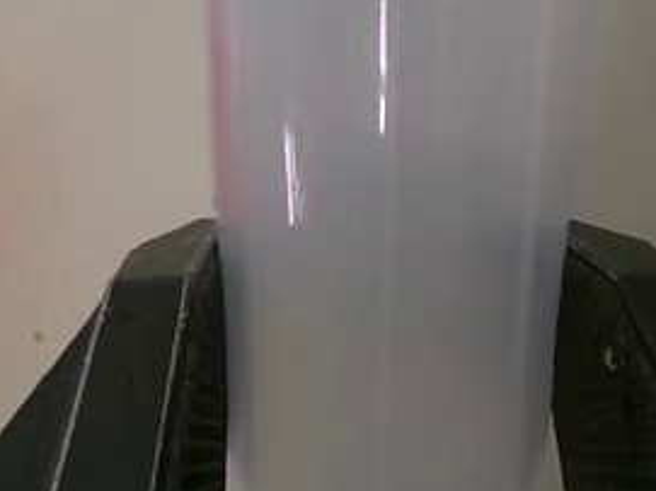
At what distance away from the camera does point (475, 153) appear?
79mm

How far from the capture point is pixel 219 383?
3.24 inches

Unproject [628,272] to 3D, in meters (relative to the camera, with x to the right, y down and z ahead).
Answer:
(0.023, 0.002, 0.076)

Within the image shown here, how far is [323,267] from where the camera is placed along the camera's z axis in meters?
0.083

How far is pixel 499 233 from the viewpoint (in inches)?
3.18

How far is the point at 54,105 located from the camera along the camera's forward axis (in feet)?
0.509

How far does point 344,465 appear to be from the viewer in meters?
0.087

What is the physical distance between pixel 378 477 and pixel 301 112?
33 millimetres

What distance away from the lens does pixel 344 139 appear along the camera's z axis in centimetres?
8.0

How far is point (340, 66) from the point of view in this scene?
0.258 ft

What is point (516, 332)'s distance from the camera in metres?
0.083

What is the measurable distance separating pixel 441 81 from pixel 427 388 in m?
0.026

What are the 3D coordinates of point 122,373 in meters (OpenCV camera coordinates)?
(-0.015, 0.009, 0.069)

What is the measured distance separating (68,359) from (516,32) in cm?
4.3

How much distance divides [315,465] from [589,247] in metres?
0.031

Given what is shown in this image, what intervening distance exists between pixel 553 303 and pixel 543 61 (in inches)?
0.83

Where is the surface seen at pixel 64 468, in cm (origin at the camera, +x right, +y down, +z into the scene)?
(-1.7, 1.5, 6.4)
